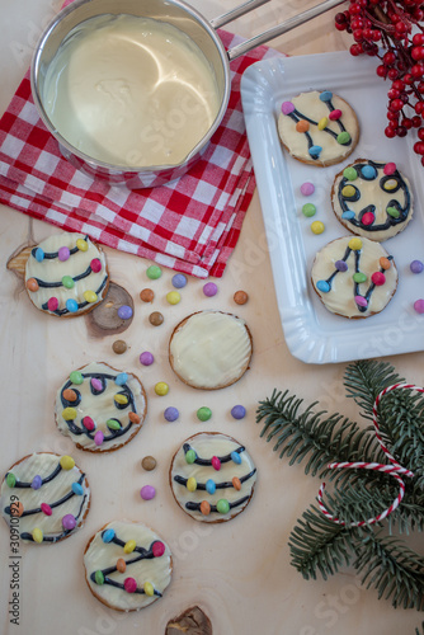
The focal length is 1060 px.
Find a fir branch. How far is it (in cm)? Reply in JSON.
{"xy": [312, 434], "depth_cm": 76.3}
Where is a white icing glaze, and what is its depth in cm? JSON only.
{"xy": [131, 92], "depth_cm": 80.6}
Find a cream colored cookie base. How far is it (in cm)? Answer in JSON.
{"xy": [102, 409], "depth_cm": 80.5}
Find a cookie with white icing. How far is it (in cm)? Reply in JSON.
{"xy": [100, 408], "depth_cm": 80.5}
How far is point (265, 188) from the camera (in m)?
0.815
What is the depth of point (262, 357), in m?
0.819
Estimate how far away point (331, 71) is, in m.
0.824
